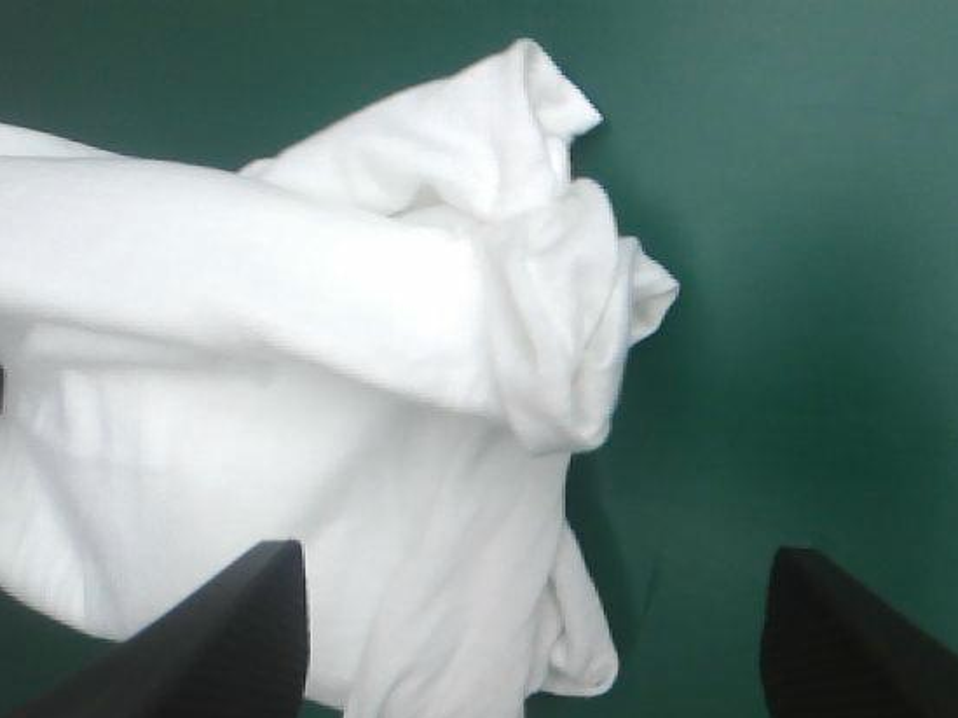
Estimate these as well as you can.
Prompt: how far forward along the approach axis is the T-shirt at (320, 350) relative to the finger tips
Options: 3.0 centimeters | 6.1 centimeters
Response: 6.1 centimeters

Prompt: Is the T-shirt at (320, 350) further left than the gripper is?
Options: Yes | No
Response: Yes

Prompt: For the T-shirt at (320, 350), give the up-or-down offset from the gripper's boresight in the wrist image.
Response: Up 1.8 centimeters

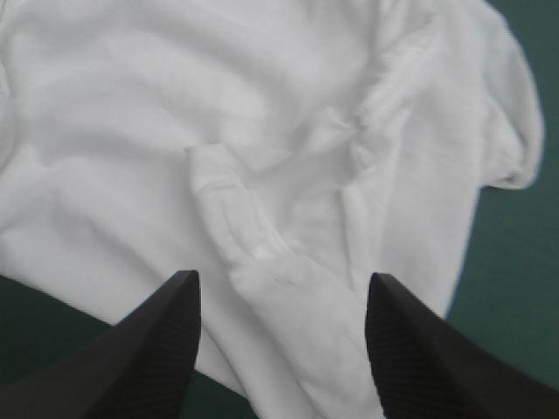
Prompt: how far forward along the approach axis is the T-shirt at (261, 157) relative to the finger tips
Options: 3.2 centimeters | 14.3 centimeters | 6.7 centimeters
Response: 14.3 centimeters

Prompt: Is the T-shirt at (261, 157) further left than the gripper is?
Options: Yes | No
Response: Yes

